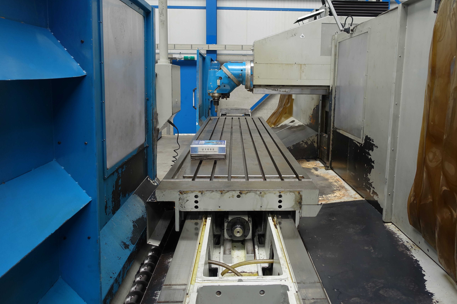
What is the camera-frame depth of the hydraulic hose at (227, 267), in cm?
192.2
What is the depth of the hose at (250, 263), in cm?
192.8
